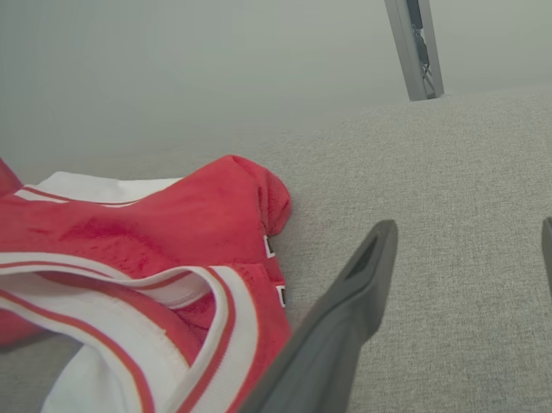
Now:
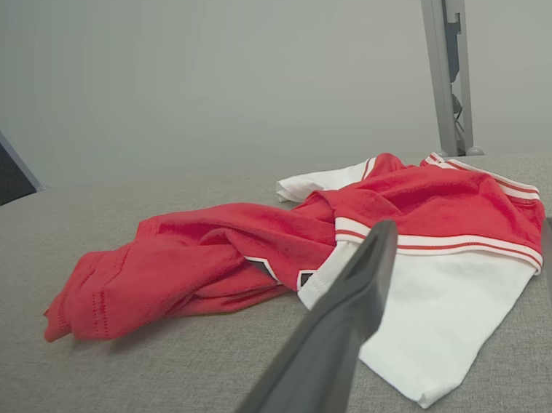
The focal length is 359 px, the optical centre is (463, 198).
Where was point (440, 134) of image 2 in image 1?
[406, 83]
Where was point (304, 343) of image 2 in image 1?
on the gripper
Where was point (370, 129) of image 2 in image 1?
[329, 82]
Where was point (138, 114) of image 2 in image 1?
[72, 89]
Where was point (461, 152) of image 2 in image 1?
[430, 98]
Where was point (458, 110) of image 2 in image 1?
[426, 59]
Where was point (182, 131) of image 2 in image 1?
[123, 104]
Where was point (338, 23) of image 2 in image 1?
out of view
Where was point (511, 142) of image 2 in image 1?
[485, 86]
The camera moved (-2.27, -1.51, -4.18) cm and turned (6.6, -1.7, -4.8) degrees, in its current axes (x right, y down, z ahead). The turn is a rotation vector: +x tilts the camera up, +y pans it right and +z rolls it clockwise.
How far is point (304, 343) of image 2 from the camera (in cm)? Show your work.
Same point in image 1: it moves with the camera, so can't triangulate
Depth by eye ≈ 6.5 cm
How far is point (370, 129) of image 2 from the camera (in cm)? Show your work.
Same point in image 1: (329, 82)
Lens distortion: small
With the camera's turn undone = (329, 82) rotated by (-6.6, 1.7, 4.8) degrees = (353, 117)
Parallax in x = 353 - 370 = -17 px
Pixels from centre = 353 - 463 = -110 px
Depth = (focal length * move right - pixels from centre * move ahead) / parallax = (359 * (-2.27) - (-110) * (-4.18)) / (-17) = (-814.93 - 459.8) / (-17) = -1274.73 / (-17) = 75.0 cm
